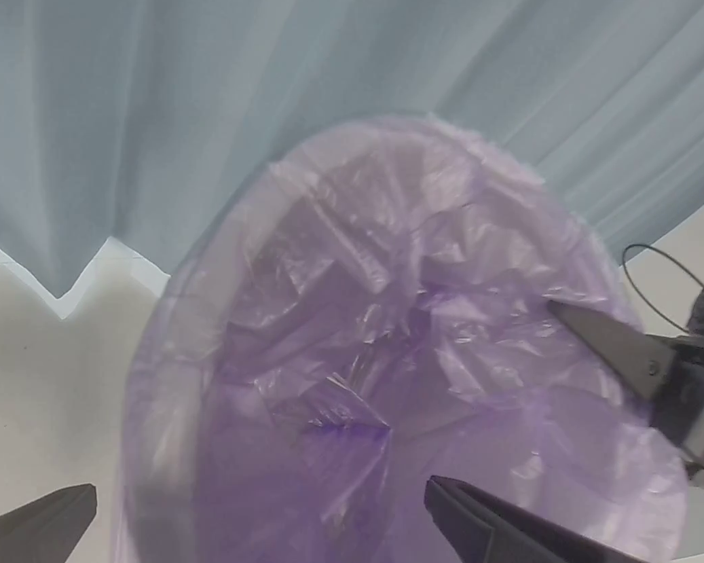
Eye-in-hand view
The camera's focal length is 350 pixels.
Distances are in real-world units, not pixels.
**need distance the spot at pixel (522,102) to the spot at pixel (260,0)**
16.6 inches.

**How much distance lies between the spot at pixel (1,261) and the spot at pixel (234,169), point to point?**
16.0 inches.

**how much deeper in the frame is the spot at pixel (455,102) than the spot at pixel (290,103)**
3.6 inches.

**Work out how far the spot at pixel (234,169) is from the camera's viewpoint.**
16.1 inches.

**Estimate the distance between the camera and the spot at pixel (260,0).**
9.4 inches.

